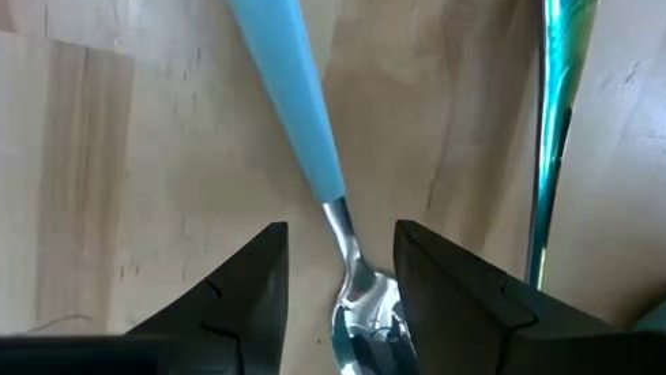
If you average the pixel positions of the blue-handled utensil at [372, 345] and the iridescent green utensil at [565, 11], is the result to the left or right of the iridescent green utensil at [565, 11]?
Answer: left
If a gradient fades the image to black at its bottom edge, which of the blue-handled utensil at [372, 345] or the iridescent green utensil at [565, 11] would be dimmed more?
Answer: the blue-handled utensil
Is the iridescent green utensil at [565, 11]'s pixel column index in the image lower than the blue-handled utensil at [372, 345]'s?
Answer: no
